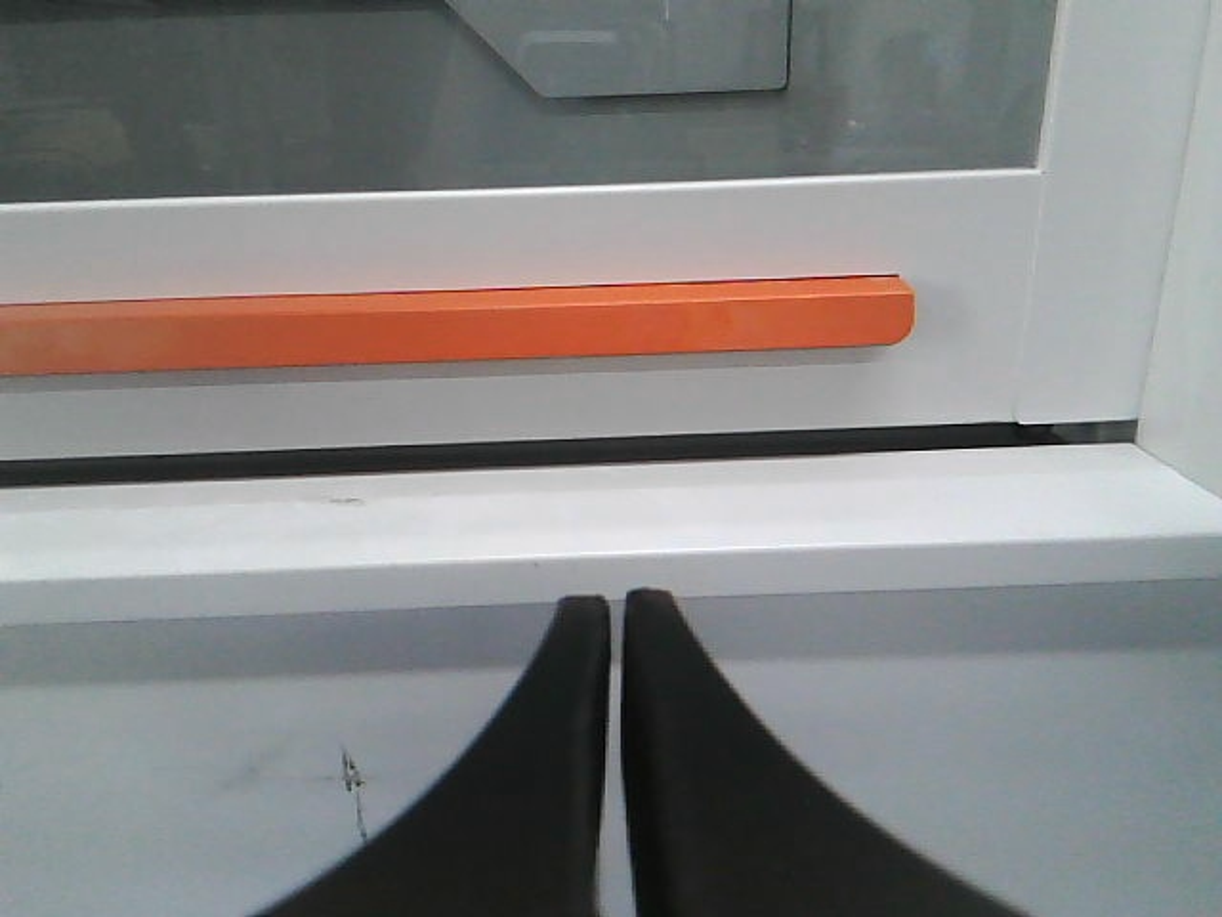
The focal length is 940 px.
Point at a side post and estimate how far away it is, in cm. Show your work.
Position in the image: (1127, 211)
Endpoints: (1042, 204), (1175, 218)
Size in the image = sqrt((1175 - 1042)^2 + (218 - 204)^2) = 134 px
Actual size: about 5.2 cm
Distance from the camera = focal length * actual size / size in the image = 940 * 5.2 / 134 = 36.5 cm
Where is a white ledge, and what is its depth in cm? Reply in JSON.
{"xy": [575, 526], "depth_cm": 36.2}
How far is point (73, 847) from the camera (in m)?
0.410
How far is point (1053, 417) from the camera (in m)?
0.400
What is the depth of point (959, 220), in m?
0.368
